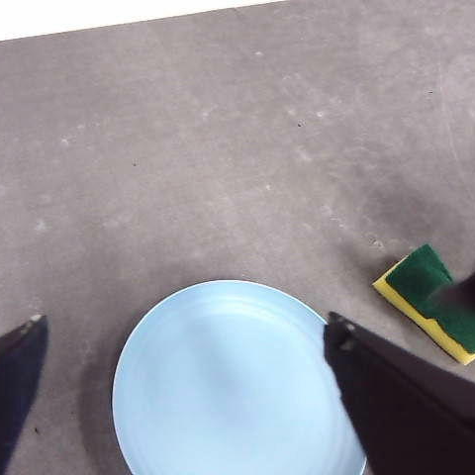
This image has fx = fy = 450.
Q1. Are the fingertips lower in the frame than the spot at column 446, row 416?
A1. no

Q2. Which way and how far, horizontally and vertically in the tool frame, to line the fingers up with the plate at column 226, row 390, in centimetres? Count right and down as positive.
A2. [3.3, 17.9]

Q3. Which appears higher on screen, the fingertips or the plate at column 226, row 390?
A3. the fingertips

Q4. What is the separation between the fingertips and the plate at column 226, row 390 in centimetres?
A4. 26.5

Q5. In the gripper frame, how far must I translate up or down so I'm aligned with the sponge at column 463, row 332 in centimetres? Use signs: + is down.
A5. 14.6

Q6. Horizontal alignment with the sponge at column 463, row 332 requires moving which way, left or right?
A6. right

